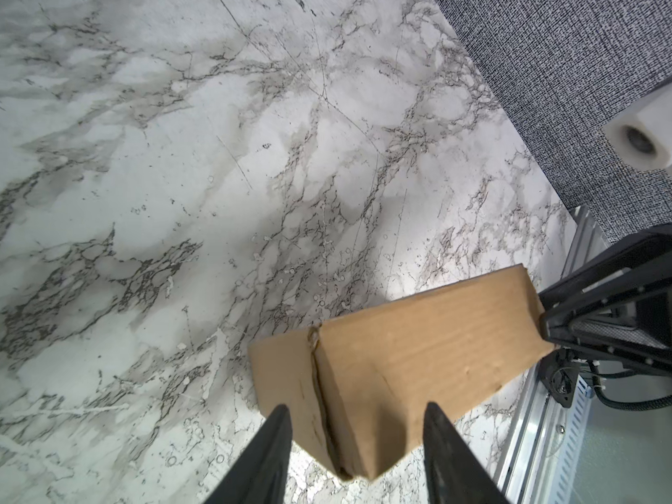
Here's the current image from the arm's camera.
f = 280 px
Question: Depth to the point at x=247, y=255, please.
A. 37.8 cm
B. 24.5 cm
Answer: B.

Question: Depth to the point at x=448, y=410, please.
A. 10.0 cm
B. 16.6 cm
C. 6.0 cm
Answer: A.

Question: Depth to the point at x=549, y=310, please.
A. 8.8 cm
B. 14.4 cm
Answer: B.

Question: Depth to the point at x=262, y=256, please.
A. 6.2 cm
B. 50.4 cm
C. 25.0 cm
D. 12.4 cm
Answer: C.

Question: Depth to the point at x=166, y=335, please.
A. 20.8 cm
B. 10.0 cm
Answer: A.

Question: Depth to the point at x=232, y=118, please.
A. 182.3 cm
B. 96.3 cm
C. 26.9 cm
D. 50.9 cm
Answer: C.

